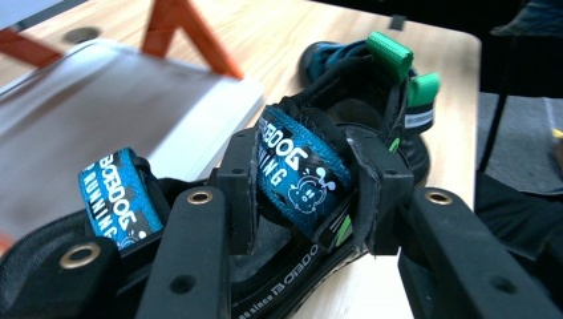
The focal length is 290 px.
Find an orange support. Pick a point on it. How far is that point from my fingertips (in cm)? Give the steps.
Where the fingertips would meet: at (294, 147), depth: about 10.8 cm
Orange support: at (25, 49), depth: about 31.4 cm
Forward = object depth - fingertip depth = 31.4 - 10.8 = 20.6 cm
Right of the fingertips: about -28.5 cm
Down from the fingertips: about -11.6 cm
Total distance = sqrt(forward^2 + right^2 + down^2) = sqrt(20.6^2 + (-28.5)^2 + (-11.6)^2) = 37.0 cm
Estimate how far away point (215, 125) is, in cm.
27.7
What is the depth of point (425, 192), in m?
0.076
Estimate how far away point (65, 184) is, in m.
0.234
